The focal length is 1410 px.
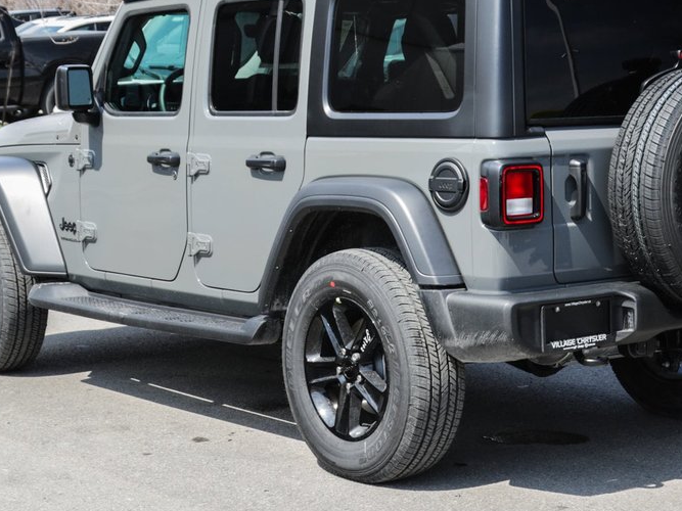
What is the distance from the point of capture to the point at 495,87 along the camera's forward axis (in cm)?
468

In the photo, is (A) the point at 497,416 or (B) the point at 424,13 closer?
(B) the point at 424,13

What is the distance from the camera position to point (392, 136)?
5.01m

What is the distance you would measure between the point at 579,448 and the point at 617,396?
0.96 m

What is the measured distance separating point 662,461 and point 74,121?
3141 millimetres

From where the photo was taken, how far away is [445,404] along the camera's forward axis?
4.87 meters

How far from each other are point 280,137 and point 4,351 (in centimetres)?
223

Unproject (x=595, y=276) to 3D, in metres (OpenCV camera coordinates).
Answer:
(0.88, 0.07, 4.85)

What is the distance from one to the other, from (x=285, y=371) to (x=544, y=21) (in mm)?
1644

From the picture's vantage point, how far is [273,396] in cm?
659

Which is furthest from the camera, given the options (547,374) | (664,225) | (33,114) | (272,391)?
(33,114)

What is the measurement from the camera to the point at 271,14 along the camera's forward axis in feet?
18.6

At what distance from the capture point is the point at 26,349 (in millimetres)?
7027

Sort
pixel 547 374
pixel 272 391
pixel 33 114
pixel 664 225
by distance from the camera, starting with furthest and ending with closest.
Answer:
pixel 33 114 → pixel 272 391 → pixel 547 374 → pixel 664 225

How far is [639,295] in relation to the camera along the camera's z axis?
187 inches

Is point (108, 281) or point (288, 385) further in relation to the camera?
point (108, 281)

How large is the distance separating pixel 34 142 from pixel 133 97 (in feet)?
2.67

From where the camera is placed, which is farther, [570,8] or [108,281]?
[108,281]

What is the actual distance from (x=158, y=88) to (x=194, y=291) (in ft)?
3.11

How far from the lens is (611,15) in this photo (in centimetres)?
495

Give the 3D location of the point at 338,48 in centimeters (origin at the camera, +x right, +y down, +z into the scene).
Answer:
(-1, -78, 532)

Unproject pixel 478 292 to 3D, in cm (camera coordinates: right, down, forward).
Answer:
(45, 12, 469)

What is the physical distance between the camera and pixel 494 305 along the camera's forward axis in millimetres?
4577
